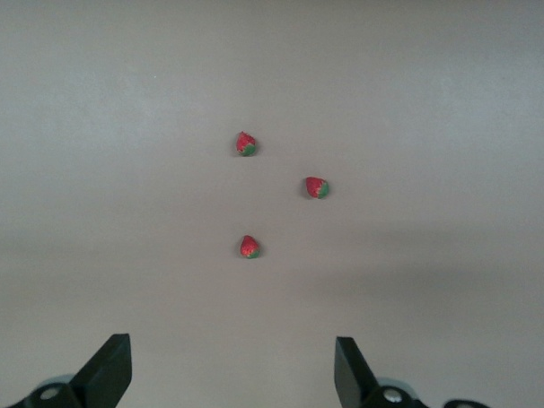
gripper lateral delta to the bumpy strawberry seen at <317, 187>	right: 4.1 in
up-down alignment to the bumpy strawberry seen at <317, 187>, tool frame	up: 2.4 in
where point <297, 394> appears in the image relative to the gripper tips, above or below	below
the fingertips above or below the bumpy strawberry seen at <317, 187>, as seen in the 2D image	below
